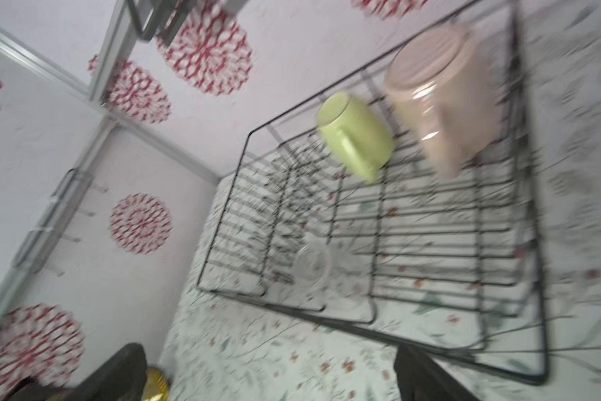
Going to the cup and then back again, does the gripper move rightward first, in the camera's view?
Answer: yes
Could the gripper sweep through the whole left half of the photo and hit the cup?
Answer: no
